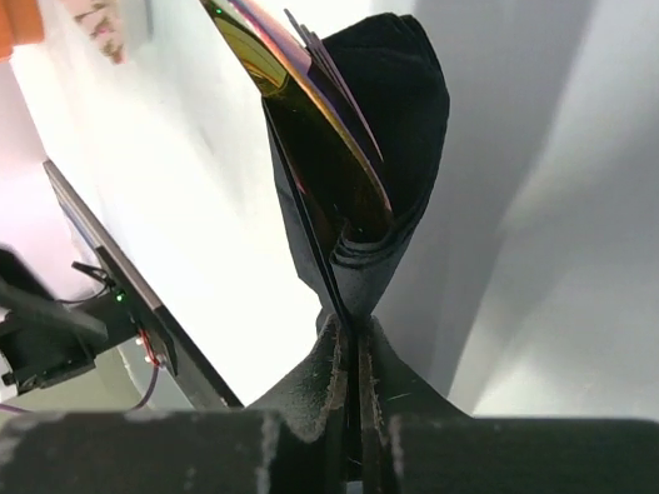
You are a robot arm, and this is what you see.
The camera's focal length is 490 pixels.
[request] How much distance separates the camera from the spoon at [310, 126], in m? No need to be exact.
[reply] Its depth is about 0.11 metres.
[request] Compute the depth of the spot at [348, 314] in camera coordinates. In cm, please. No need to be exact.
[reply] Roughly 13 centimetres.
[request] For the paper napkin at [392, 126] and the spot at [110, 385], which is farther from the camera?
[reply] It would be the spot at [110, 385].
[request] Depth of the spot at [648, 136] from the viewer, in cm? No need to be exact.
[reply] 9 centimetres or so.
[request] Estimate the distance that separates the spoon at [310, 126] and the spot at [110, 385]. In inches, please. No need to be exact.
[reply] Somewhere around 48 inches.
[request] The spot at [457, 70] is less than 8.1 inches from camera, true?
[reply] yep
